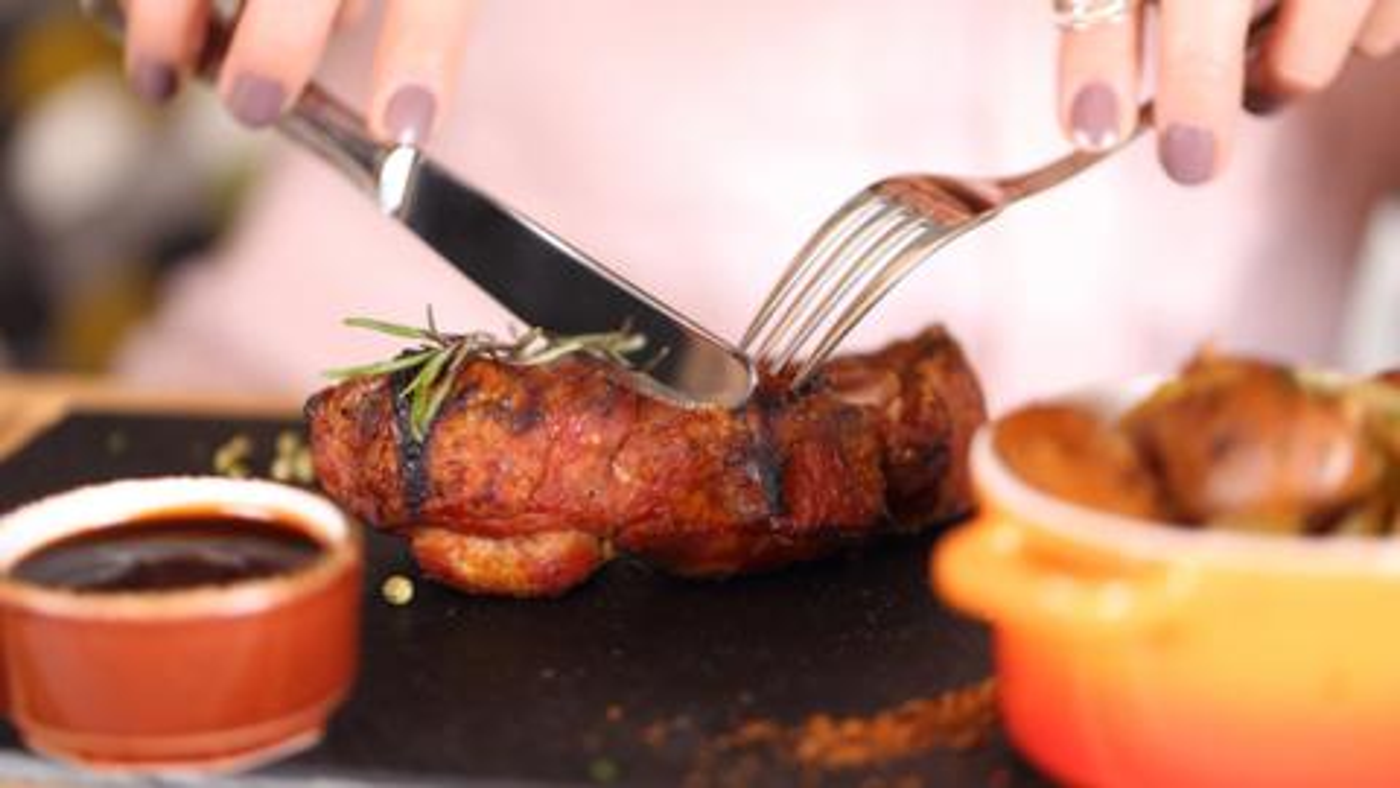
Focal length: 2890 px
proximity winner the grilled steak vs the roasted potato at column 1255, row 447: The roasted potato.
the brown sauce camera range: 60.5 cm.
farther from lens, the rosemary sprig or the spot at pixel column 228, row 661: The rosemary sprig.
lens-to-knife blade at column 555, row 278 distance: 66.9 cm.
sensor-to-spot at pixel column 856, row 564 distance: 69.8 cm.
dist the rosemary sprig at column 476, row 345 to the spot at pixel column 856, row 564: 10.6 cm.
